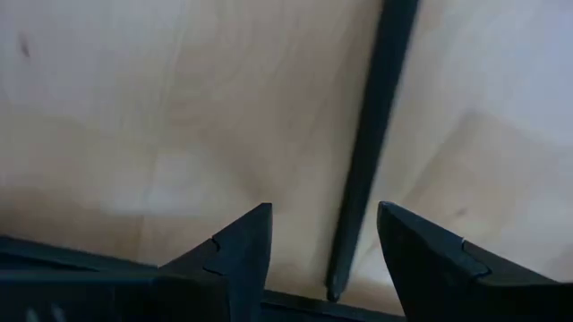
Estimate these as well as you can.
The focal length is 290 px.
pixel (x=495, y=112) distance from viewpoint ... 10 cm.
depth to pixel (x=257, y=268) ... 8 cm.
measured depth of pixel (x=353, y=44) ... 9 cm.
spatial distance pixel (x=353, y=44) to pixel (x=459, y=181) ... 7 cm.
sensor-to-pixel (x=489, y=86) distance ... 10 cm.
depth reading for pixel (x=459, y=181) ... 12 cm.
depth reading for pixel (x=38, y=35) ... 8 cm.
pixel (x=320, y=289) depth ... 14 cm.
